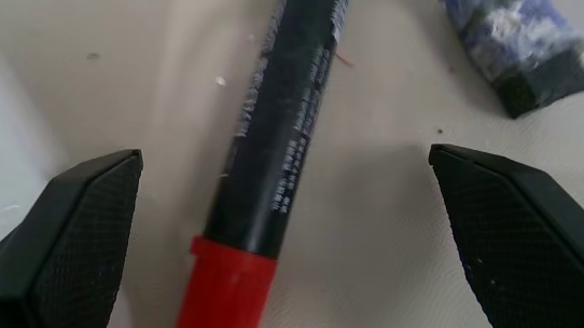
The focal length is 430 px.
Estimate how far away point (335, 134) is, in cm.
10.8
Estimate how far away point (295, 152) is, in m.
0.095
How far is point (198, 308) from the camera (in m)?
0.087
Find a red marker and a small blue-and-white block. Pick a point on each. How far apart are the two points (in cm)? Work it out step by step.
Red marker: pixel (287, 107), depth: about 9.6 cm
Small blue-and-white block: pixel (512, 30), depth: about 9.8 cm
Gap in the image plane: about 5.5 cm
Depth gap = 9.8 - 9.6 = 0.2 cm
Distance = sqrt(gap in the image plane^2 + depth gap^2) = sqrt(5.5^2 + 0.2^2) = 5.5 cm
